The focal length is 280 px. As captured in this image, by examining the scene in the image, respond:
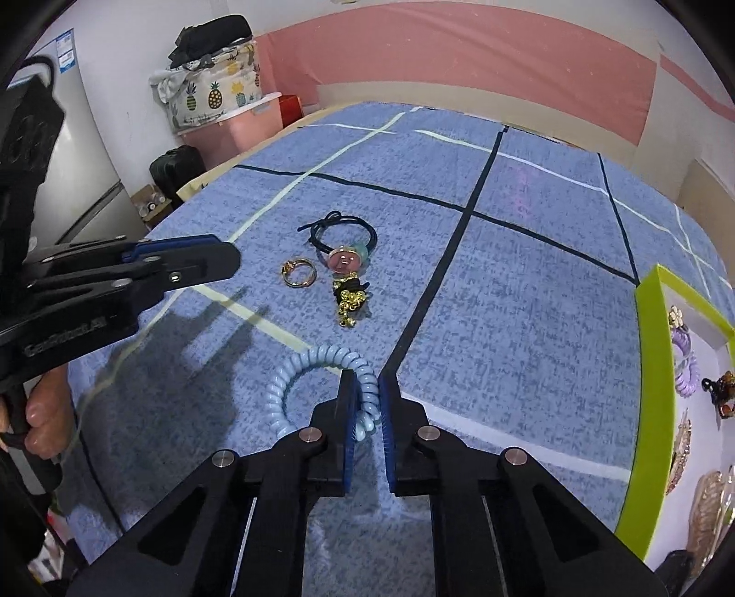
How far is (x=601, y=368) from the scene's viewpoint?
117 mm

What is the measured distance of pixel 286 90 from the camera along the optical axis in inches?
53.98

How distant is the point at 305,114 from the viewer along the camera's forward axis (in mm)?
1444

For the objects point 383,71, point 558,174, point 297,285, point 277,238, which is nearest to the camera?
point 297,285

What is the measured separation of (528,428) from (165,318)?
0.750 ft

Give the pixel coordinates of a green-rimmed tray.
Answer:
(643,391)

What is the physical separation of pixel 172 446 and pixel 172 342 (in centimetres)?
6.9

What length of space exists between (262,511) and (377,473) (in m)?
0.067

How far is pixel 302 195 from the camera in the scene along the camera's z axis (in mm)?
234

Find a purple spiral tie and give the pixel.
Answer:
(685,363)

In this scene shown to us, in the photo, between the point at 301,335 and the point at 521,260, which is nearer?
the point at 301,335

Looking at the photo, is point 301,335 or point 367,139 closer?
point 301,335

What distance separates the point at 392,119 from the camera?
36.0 centimetres

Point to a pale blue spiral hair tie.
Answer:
(294,381)

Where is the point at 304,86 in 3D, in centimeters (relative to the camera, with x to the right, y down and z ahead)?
(-37.5, -135.9, 130.9)

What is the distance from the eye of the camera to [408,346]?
138 millimetres

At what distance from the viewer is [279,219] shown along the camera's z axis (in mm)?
214

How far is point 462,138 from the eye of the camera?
0.980 feet

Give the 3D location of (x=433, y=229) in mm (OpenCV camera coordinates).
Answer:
(48, -56, 191)

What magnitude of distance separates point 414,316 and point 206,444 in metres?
0.127

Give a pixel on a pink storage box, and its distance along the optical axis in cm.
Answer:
[230,124], 96.2 cm
